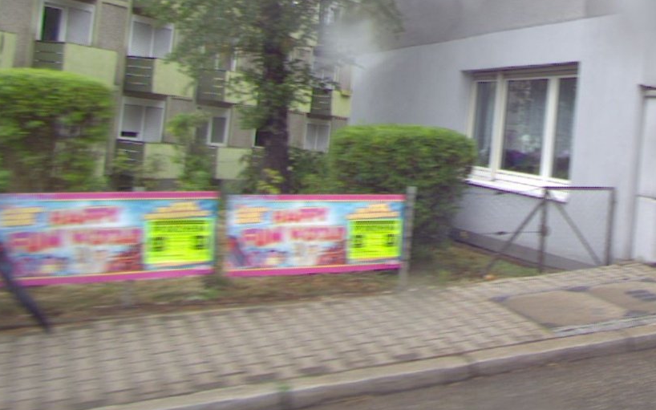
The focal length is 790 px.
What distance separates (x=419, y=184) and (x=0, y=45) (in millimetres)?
19606

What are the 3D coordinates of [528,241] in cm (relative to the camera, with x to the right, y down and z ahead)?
(226, 42, 884)

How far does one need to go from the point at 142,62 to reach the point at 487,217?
20.7 metres

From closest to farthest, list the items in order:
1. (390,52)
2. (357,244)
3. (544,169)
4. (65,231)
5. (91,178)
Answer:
(65,231) → (357,244) → (91,178) → (544,169) → (390,52)

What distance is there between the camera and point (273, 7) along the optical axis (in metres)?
11.8

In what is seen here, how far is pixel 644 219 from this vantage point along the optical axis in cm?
694

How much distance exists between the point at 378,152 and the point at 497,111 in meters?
3.35

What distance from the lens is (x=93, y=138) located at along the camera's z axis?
7513mm

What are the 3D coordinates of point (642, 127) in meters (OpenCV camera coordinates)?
(2.95, -0.67, 7.04)

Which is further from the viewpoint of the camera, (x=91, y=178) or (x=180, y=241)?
(x=91, y=178)

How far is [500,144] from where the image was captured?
10270mm

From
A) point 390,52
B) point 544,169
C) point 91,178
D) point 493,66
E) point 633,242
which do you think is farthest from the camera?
point 390,52

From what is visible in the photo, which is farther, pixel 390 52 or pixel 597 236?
pixel 390 52

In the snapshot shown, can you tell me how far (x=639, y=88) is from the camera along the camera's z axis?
708 cm

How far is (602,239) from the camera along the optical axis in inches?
296

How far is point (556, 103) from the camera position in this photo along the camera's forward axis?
355 inches

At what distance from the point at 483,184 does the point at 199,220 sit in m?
4.65

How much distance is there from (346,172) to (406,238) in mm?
805

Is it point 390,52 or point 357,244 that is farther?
point 390,52

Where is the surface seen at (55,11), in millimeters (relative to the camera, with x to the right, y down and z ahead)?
(-8239, -5878, 26665)

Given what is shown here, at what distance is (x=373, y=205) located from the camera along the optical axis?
6582 millimetres

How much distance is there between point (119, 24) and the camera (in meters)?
28.5

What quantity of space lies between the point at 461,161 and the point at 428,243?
859 mm
